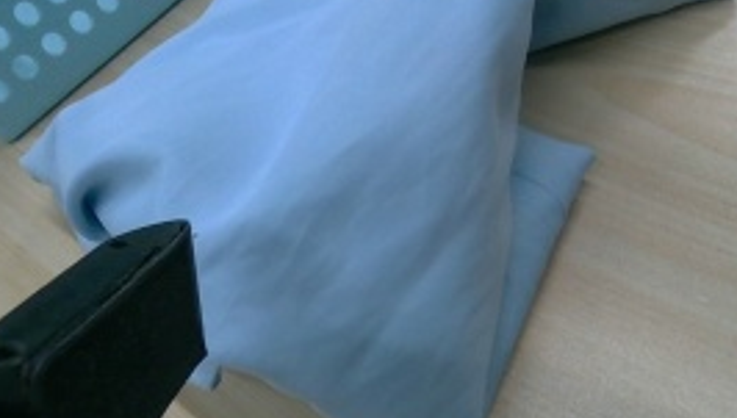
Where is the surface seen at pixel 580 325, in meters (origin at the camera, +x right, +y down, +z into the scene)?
(0.051, 0.028, 0.141)

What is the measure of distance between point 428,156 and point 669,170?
3.22 inches

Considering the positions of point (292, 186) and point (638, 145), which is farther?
point (638, 145)

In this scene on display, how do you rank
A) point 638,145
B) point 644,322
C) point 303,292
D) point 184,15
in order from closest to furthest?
point 303,292, point 644,322, point 638,145, point 184,15

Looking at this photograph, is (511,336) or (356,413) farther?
(511,336)

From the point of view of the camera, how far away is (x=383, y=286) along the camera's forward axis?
0.115m

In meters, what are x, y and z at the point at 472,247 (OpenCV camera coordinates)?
(0.021, 0.008, 0.120)

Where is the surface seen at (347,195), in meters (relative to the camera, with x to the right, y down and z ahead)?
(-0.004, -0.003, 0.115)

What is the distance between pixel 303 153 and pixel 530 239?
0.202 feet

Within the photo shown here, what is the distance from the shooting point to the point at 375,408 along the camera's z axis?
0.381 feet

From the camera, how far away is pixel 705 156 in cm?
15.7

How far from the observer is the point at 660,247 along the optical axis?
0.146 meters

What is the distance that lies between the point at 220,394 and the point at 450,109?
9.9cm

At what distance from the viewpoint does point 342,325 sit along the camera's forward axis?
0.114 metres

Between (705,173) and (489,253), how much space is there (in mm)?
75

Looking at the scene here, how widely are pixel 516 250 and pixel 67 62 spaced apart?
0.728 ft

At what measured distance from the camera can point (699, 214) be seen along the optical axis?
0.484 ft

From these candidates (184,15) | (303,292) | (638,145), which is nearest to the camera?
(303,292)

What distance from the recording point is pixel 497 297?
0.416 feet

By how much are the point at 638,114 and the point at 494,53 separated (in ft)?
0.245

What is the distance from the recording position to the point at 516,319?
0.140 meters

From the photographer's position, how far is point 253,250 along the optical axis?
115 mm
